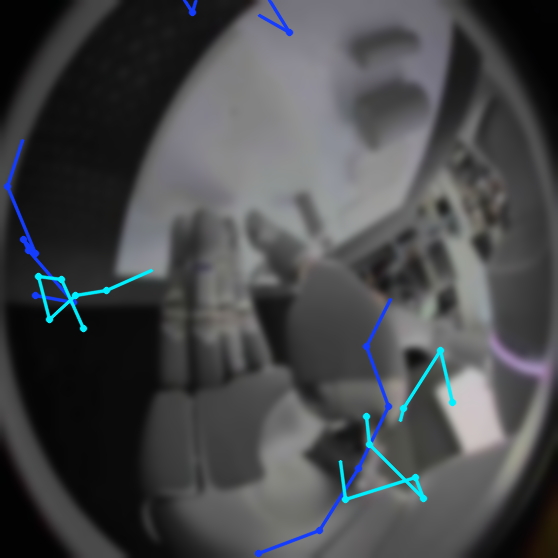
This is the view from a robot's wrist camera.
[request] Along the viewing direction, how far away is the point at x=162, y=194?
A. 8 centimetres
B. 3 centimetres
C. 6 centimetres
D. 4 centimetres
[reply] A. 8 centimetres
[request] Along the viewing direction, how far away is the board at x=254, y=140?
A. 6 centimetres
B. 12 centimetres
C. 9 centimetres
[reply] C. 9 centimetres
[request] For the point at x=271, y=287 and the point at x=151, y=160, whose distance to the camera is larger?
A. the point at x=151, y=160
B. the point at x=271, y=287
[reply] B. the point at x=271, y=287
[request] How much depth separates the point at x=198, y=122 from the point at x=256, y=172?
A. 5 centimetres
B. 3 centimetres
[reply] A. 5 centimetres
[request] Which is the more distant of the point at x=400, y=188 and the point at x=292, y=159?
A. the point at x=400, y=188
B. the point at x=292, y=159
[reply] A. the point at x=400, y=188
